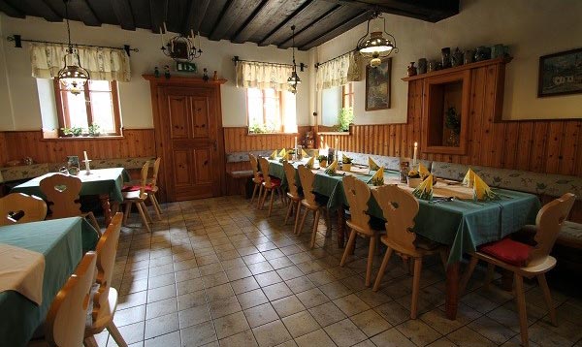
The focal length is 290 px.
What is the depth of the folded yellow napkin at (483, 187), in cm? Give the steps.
Edge pixels: (474, 174), (497, 197)
Physical size ≈ 24.1 cm
Size in pixels = √((497 − 474)² + (197 − 174)²) = 33 px
Depth = focal length × physical size ÷ size in pixels = 290 × 24.1 ÷ 33 = 211.8 cm
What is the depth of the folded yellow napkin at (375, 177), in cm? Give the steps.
Edge pixels: (379, 167), (379, 185)
Physical size ≈ 17.4 cm
Size in pixels = 185 − 167 = 18 px
Depth = focal length × physical size ÷ size in pixels = 290 × 17.4 ÷ 18 = 280.3 cm
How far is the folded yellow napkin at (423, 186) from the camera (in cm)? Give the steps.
Edge pixels: (428, 175), (428, 200)
Physical size ≈ 19.6 cm
Size in pixels = 200 − 175 = 25 px
Depth = focal length × physical size ÷ size in pixels = 290 × 19.6 ÷ 25 = 227.4 cm
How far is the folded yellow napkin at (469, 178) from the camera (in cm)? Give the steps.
Edge pixels: (470, 167), (466, 186)
Physical size ≈ 17.2 cm
Size in pixels = √((470 − 466)² + (186 − 167)²) = 19 px
Depth = focal length × physical size ÷ size in pixels = 290 × 17.2 ÷ 19 = 262.5 cm
